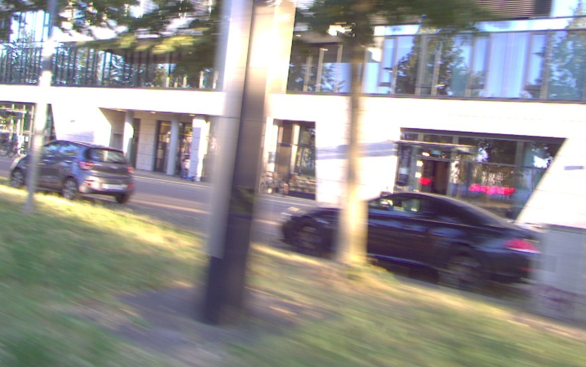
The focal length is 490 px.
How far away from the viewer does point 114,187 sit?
43.4ft

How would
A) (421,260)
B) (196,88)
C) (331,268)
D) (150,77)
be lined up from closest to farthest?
(331,268)
(421,260)
(196,88)
(150,77)

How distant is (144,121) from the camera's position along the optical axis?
3221 cm

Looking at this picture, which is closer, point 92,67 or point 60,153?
point 60,153

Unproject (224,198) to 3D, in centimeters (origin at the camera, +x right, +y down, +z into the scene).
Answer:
(-55, 12, 409)

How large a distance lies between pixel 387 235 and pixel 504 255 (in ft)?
6.01

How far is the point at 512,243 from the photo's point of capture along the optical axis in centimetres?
697

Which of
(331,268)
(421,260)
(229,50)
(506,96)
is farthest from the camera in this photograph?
(506,96)

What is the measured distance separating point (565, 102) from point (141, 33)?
14.6m

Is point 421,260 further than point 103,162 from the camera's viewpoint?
No

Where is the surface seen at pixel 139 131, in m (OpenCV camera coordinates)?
(-9.62, -3.17, 32.31)

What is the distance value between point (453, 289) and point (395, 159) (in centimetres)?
1355

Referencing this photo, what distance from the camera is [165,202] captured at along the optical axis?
1571cm

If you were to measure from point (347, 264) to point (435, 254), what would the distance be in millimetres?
2023

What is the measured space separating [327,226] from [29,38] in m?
35.7

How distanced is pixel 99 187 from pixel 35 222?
209 inches

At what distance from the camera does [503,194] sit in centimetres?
2362

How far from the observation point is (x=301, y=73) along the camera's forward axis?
2329 cm

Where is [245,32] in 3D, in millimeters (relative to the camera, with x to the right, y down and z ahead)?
(-370, -1154, 3975)

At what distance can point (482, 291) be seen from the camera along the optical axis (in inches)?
292

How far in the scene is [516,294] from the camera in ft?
25.2

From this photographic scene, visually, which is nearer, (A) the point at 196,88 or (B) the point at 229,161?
(B) the point at 229,161

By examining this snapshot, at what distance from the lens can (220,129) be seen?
4.08 m
